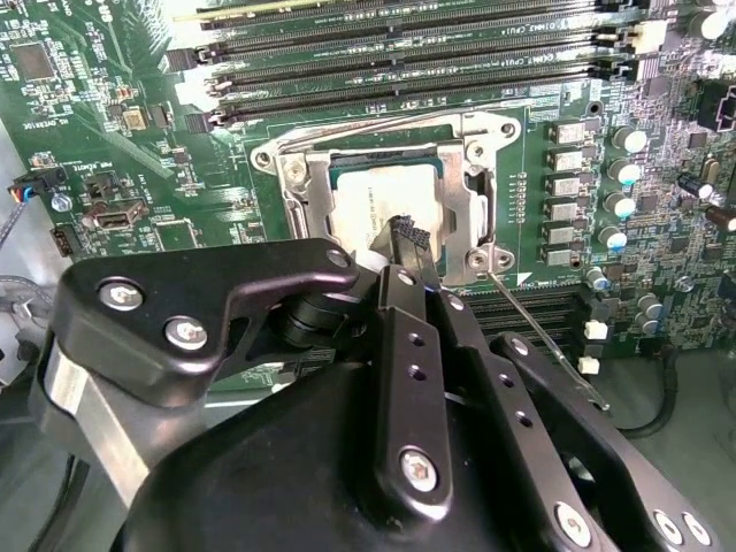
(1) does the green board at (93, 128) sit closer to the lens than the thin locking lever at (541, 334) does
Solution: yes
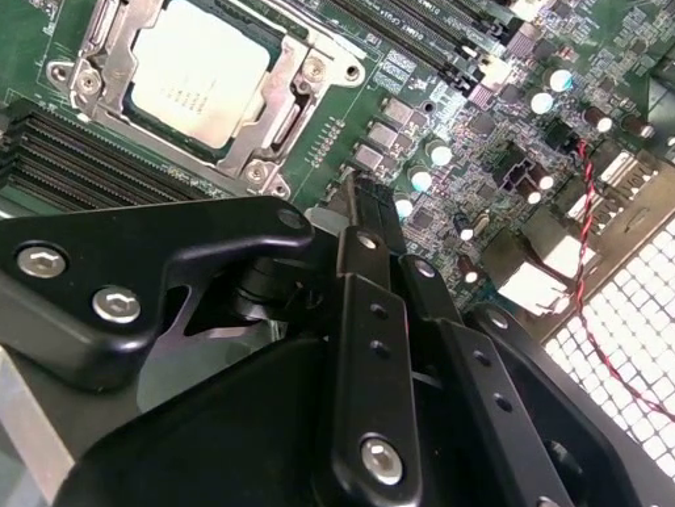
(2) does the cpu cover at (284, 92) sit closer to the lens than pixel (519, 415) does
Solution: no
